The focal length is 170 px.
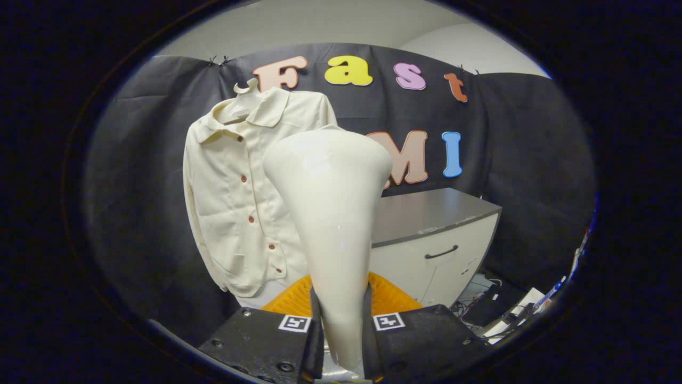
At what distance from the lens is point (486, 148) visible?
79.6 centimetres

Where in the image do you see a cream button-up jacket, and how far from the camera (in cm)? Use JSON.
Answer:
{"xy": [240, 197], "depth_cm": 31.6}

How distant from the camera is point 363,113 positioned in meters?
0.684

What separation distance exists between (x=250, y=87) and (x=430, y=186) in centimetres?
90.3

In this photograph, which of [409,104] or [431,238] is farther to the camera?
[409,104]

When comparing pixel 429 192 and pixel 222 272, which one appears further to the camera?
pixel 429 192

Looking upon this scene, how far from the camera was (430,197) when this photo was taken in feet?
2.026

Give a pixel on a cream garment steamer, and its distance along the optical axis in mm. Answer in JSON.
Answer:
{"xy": [331, 214], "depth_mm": 105}

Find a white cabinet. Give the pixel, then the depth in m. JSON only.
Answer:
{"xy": [443, 250], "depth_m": 0.373}

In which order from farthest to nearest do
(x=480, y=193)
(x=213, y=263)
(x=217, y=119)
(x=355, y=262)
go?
(x=480, y=193), (x=213, y=263), (x=217, y=119), (x=355, y=262)

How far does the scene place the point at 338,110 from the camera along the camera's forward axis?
0.665 m

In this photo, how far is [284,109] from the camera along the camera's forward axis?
315mm

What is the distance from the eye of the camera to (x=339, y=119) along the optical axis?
67.7cm

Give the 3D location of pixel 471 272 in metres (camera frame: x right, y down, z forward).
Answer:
(0.459, 0.319, 0.437)

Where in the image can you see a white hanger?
(246, 90)

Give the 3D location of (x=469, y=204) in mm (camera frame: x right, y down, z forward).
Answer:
(414, 30, 466)

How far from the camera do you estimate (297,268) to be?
13.69 inches

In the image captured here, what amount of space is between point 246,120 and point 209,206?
0.237 metres

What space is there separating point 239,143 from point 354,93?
0.601 metres

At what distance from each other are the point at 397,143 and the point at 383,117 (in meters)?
0.155

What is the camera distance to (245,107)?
11.62 inches
